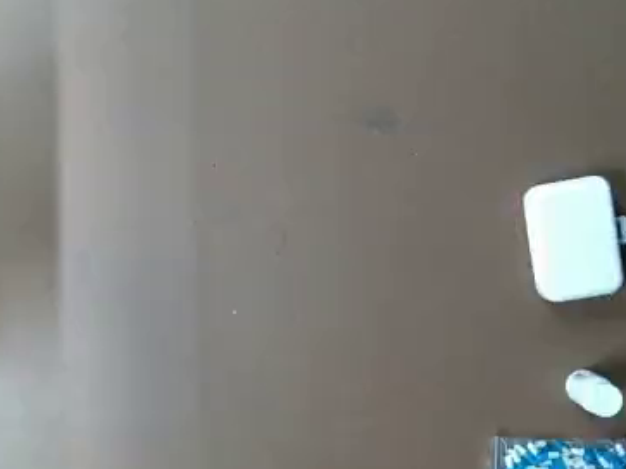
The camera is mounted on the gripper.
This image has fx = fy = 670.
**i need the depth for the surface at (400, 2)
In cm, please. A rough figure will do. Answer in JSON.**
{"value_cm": 64}

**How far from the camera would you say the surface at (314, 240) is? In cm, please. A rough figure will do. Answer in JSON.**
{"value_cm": 64}

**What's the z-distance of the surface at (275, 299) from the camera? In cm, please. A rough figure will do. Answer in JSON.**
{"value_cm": 64}

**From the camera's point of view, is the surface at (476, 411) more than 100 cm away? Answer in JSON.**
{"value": false}

